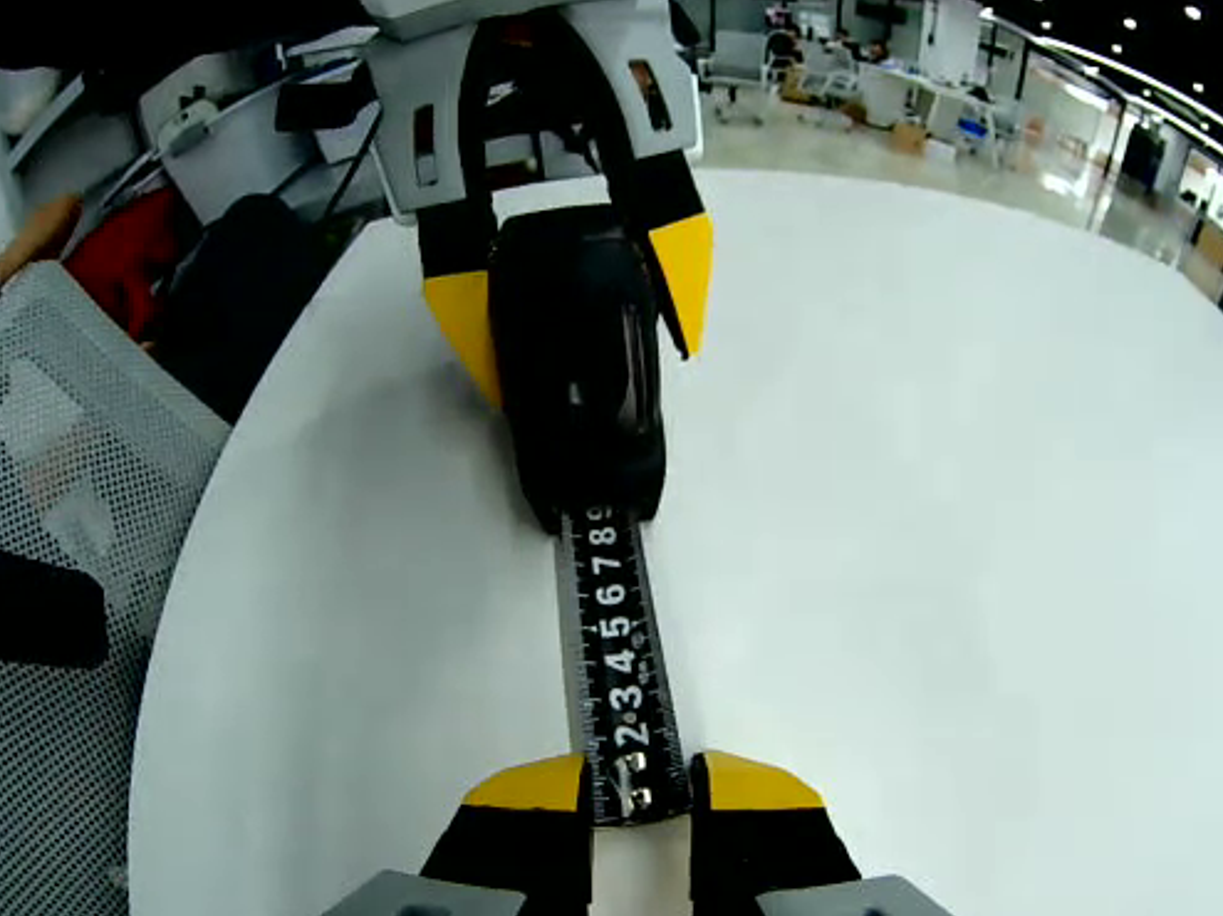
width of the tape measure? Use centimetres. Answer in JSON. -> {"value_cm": 2.5}
